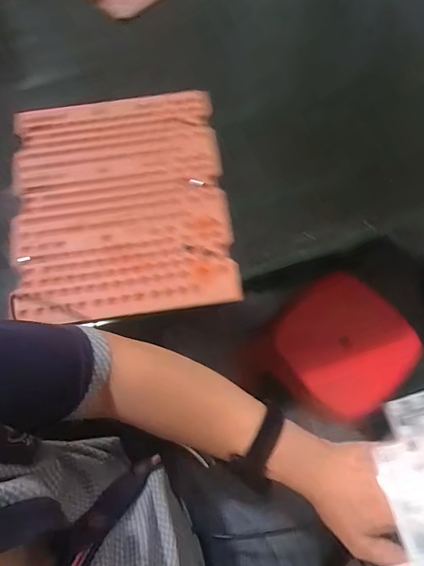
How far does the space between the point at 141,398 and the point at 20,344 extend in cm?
11.0

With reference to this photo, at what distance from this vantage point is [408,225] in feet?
3.210

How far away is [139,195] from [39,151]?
0.621 ft

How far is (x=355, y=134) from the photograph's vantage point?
81.2 centimetres

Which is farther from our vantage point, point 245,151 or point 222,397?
point 245,151

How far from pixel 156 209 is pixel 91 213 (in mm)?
99

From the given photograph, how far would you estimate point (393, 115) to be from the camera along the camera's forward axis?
2.609 ft

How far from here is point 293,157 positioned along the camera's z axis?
2.680ft

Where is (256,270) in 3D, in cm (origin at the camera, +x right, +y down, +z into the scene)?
(6.6, -1.9, 56.9)

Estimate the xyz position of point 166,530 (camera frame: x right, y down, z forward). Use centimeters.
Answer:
(-4.2, 22.7, 35.4)

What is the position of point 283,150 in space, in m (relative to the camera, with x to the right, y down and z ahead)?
(0.146, -0.270, 0.787)

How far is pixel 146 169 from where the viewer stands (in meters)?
0.616

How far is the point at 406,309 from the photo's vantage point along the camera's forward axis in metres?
1.141

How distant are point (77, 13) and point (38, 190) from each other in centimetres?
46.3

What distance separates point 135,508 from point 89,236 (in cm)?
37.2

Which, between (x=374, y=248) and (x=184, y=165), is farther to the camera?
(x=374, y=248)

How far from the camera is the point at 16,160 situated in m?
0.609

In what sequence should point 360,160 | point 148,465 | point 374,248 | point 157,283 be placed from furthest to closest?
point 374,248 > point 360,160 > point 157,283 > point 148,465

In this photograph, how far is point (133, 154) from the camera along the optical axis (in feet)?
2.070

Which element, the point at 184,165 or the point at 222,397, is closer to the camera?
the point at 222,397

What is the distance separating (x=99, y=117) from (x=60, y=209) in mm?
181

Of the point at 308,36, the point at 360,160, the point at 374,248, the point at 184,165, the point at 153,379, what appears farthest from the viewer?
the point at 308,36

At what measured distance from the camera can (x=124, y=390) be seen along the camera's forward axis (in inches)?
13.43
